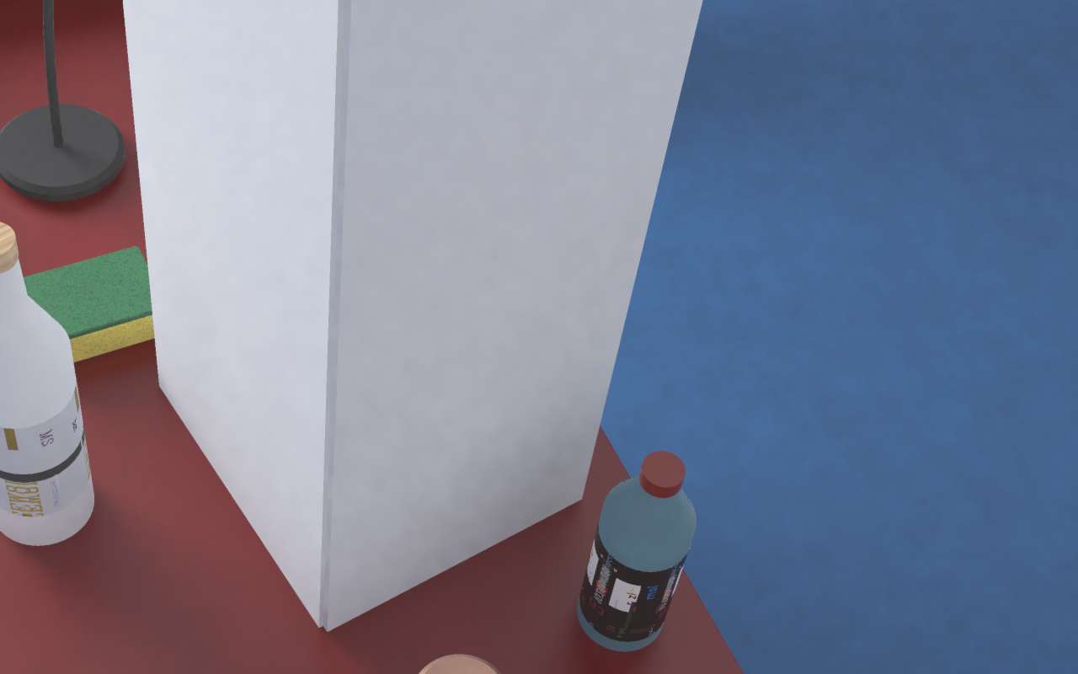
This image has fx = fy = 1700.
Question: what is distance between the bottle near (637, 555) and the spot at pixel (60, 537)
(in meters)
Answer: 0.44

Question: Is distance camera to the spot at pixel (199, 644) smaller than 3.1 m? (yes/no)
Answer: yes

Question: The bottle near (637, 555) — depth in meters?
Answer: 1.17

Question: The sponge near (98, 302) — depth in meters?
Answer: 1.38

Question: Quick one: depth of the spot at pixel (60, 537) in meters?
Answer: 1.28

Question: How far is the sponge near (98, 302) away from the spot at pixel (474, 242) in meters?
Answer: 0.50

Question: Looking at this photo, what's the depth of the spot at pixel (387, 571) in meters?
Answer: 1.25

Question: what is the distance from camera to the spot at pixel (74, 335) minus the distance to the spot at pixel (474, 242)
(in meters)
Answer: 0.36

